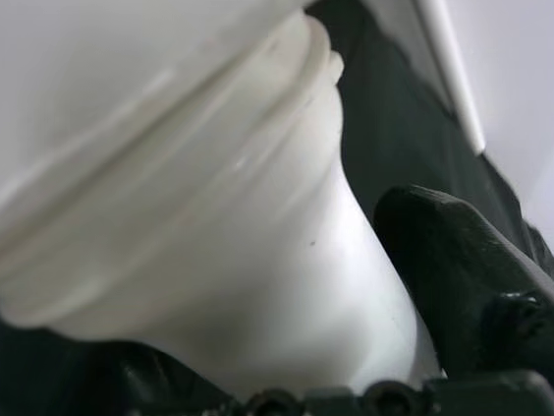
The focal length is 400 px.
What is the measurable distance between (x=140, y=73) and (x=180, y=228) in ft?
0.087

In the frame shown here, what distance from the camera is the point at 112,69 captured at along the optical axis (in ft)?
0.219

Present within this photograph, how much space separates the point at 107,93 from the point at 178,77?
0.012m

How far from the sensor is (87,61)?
68mm

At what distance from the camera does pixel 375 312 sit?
0.064 metres

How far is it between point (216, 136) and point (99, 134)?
19mm

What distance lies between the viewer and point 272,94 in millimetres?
67

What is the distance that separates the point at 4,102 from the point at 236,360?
0.194ft

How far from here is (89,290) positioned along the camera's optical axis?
0.069m

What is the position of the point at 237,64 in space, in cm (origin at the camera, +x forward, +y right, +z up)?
(6.5, -0.7, 2.3)

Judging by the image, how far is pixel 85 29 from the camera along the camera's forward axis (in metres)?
0.069

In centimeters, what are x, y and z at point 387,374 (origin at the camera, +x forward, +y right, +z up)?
(6.5, 1.8, -2.7)

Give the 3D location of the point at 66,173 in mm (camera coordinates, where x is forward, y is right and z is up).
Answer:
(63, -34, 5)

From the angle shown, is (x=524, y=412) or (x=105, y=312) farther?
(x=105, y=312)

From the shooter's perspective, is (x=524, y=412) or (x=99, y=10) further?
(x=99, y=10)

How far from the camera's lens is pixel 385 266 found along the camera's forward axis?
0.068 meters

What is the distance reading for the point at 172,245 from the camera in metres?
0.067

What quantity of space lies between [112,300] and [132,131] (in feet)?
0.099

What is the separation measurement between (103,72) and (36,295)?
0.041 metres

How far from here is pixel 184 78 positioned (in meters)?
0.065
